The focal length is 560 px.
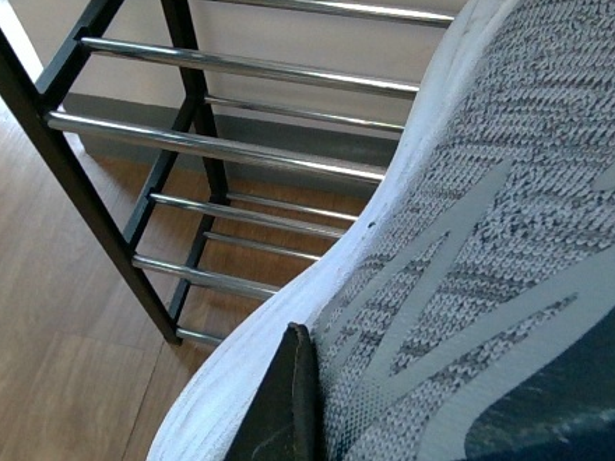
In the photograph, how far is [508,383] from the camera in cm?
6.7

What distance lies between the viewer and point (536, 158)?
3.67 inches

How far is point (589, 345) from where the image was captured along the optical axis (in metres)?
0.067

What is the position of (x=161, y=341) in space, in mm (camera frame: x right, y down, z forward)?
(-185, 141, 695)

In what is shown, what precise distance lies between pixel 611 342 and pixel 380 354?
0.095 ft

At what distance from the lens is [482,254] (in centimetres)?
8.3

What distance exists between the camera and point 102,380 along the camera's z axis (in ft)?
2.188

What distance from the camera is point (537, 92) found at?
10.6 centimetres

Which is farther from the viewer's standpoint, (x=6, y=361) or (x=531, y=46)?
(x=6, y=361)

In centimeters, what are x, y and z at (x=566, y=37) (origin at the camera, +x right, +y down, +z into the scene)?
(5.0, -3.8, 11.2)

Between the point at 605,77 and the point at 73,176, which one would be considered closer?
the point at 605,77

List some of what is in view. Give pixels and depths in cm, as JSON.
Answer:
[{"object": "grey sneaker", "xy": [545, 162], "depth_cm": 9.2}]

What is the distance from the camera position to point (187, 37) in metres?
0.540

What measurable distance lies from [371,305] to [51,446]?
2.171ft

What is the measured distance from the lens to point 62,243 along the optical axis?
0.773m

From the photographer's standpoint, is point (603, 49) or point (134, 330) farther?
point (134, 330)

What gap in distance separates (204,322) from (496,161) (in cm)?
64.5
